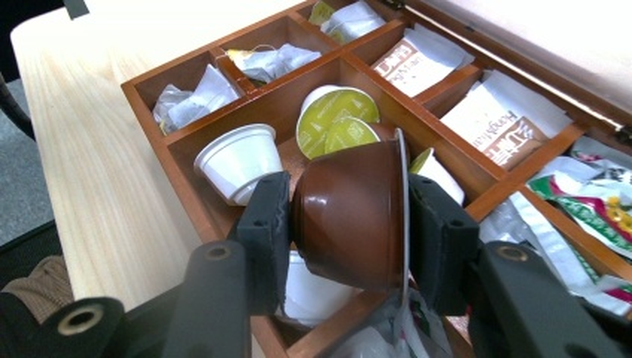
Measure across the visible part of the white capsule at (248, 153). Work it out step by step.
True size ≈ 4.9 cm
Edges: (213, 186), (274, 130)
Apparent size = sqrt((274 - 213)^2 + (186 - 130)^2) = 83 px
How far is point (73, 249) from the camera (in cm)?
20.1
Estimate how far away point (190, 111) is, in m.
0.21
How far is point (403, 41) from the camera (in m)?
0.22
